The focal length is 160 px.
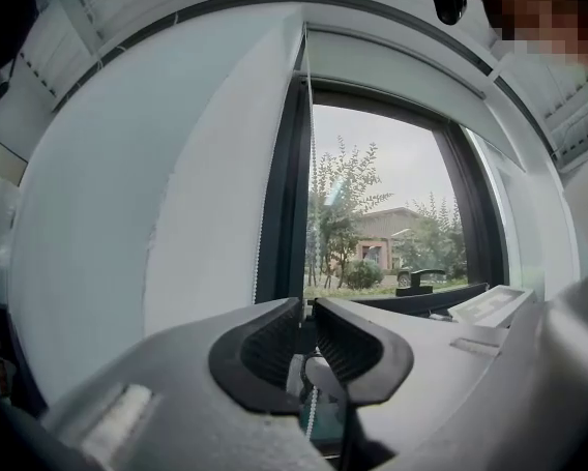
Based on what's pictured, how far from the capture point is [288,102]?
35.8 centimetres

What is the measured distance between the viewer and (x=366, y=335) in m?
0.062

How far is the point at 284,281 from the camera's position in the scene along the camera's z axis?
0.311 meters

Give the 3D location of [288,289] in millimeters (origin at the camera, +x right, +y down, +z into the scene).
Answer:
(-12, 108, 306)

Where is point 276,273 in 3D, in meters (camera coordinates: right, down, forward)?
(-0.032, 0.071, 0.285)

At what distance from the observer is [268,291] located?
266mm

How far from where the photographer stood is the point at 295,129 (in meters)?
0.368

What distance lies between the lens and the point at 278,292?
301mm

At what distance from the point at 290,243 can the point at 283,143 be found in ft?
0.767

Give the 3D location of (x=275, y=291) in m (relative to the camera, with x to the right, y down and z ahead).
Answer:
(-0.033, 0.103, 0.279)

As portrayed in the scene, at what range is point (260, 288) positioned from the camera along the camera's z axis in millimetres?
266

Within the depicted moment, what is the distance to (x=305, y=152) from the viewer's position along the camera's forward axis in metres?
0.369

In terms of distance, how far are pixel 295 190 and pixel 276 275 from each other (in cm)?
19.0

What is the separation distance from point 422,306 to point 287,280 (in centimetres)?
33.8

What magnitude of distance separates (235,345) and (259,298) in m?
0.218

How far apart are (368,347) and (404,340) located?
0.017 metres

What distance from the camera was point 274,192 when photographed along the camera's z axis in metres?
0.304
